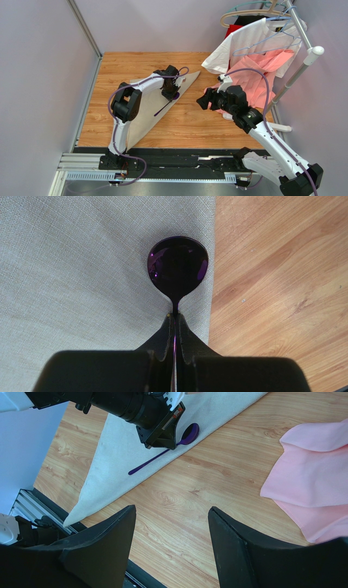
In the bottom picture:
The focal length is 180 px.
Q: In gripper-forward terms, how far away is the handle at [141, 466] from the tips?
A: Approximately 24.2 centimetres
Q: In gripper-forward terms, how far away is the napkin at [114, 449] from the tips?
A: Approximately 31.8 centimetres
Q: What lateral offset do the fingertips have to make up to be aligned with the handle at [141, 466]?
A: Left by 7.7 centimetres
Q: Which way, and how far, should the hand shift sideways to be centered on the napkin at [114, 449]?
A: Left by 16.2 centimetres
